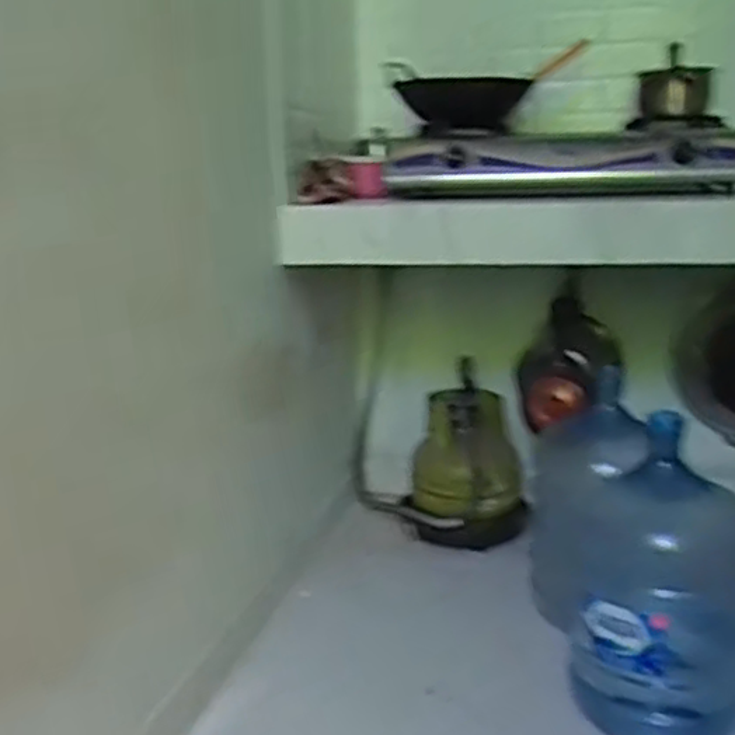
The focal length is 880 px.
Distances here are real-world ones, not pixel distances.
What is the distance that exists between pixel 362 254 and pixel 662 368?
94.2 centimetres

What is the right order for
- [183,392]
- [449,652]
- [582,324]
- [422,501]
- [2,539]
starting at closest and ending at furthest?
[2,539], [183,392], [449,652], [582,324], [422,501]

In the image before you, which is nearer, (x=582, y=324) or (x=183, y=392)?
(x=183, y=392)

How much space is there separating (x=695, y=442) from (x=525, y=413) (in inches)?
19.07

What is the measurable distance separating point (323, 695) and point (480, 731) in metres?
0.250

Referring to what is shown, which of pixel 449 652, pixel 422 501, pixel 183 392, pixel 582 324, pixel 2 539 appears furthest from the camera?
pixel 422 501

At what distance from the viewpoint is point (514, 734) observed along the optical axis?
4.269ft

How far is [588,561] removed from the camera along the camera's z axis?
1.517m

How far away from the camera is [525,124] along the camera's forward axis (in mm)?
1998

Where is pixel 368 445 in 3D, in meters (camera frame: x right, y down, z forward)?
(0.002, 0.202, 2.293)

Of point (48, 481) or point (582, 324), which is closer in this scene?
point (48, 481)

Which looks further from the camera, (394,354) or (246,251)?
(394,354)

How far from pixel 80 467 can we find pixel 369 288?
1.162 metres

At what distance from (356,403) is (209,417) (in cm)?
93.4

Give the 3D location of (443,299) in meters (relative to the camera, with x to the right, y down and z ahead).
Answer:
(0.174, -0.154, 2.005)

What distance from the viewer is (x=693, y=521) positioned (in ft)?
4.278

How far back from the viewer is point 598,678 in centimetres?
130.1

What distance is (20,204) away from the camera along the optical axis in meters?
1.065

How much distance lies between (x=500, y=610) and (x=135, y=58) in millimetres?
1050

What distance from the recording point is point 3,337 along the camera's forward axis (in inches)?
41.44

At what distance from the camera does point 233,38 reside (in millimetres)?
1350

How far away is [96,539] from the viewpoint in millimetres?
1096

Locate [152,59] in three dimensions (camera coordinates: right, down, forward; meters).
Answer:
(-0.269, -0.385, 1.111)
